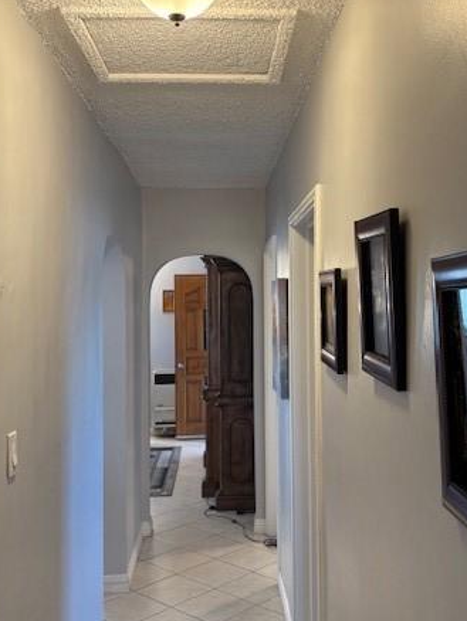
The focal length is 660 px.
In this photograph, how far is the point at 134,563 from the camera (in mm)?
4069

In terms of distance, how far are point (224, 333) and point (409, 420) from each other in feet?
13.5

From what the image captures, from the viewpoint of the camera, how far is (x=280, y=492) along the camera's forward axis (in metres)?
3.75

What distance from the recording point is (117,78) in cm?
234

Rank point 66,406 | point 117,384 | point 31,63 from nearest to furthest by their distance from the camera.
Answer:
point 31,63 → point 66,406 → point 117,384

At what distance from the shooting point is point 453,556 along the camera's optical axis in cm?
96

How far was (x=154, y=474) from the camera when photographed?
655 centimetres

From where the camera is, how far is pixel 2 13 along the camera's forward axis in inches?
64.2

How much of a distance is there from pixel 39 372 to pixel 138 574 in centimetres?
248

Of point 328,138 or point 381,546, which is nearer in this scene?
point 381,546

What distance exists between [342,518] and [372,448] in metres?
0.44

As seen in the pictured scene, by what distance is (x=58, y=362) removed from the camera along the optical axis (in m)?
2.19

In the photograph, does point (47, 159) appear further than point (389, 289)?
Yes

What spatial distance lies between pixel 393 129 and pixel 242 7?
2.55ft

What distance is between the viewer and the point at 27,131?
1.85 meters

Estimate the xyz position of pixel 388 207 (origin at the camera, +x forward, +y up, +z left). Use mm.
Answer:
(1304, 204, -307)

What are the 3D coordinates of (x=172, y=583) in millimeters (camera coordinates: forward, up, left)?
(3868, -1580, 352)

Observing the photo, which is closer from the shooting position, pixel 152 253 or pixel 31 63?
pixel 31 63

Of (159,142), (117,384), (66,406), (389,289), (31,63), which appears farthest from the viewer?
(117,384)

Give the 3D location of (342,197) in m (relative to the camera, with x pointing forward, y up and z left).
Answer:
(1.79, 0.31, -0.30)

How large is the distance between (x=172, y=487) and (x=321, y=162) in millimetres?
4539

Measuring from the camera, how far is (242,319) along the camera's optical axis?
5271 millimetres

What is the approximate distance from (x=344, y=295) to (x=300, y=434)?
4.46 ft
